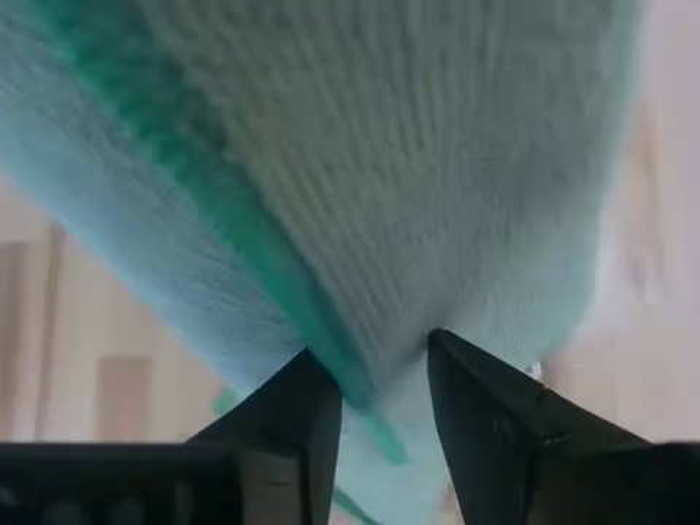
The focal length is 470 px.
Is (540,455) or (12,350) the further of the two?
(12,350)

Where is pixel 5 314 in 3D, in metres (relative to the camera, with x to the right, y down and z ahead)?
(-0.226, 0.034, 0.303)

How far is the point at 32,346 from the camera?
29.5 cm

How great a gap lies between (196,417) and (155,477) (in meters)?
0.251

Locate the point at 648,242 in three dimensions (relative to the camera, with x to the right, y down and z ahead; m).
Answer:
(0.141, -0.009, 0.226)

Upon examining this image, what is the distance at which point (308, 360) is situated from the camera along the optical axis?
0.284 ft

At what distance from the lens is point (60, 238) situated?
30.0 cm

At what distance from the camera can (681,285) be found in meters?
0.221

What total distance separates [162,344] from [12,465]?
25.6cm

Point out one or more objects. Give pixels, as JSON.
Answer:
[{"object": "towel", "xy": [385, 350]}]

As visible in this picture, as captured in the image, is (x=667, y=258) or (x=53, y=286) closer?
(x=667, y=258)

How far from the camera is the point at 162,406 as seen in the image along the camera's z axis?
0.886 ft

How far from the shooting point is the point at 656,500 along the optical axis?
4.0 cm

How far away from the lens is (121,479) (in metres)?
0.035

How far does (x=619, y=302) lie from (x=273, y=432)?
0.214 meters

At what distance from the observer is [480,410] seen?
7.5 cm

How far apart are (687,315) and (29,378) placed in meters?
0.367

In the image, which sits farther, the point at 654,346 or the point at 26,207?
the point at 26,207
